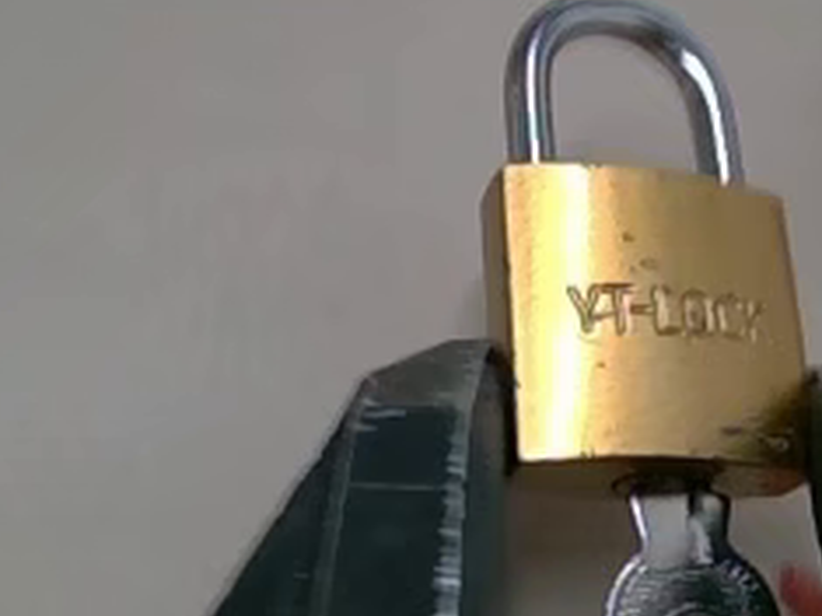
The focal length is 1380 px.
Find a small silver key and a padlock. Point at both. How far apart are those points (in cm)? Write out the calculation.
Small silver key: pixel (687, 572), depth ≈ 10.3 cm
Padlock: pixel (638, 281), depth ≈ 10.7 cm
Gap across the image ≈ 2.2 cm
Depth gap = 10.7 − 10.3 = 0.4 cm
Straight-line distance = √(gap across the image² + depth gap²) = √(2.2² + 0.4²) = 2.2 cm
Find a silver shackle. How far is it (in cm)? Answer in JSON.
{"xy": [638, 22], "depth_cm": 12.7}
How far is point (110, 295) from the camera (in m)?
0.113
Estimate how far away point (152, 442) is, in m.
0.107
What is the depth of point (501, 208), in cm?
10.9
